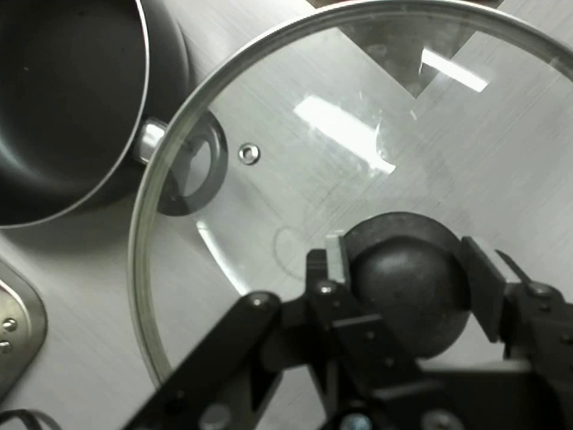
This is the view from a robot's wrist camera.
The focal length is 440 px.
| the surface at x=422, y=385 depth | 0.079 meters |
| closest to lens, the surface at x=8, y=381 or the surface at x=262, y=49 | the surface at x=262, y=49 |
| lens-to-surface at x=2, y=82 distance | 0.441 meters |
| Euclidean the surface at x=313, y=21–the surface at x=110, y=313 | 0.372 meters |
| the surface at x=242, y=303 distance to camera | 0.117 meters |
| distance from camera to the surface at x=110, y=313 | 0.453 meters |
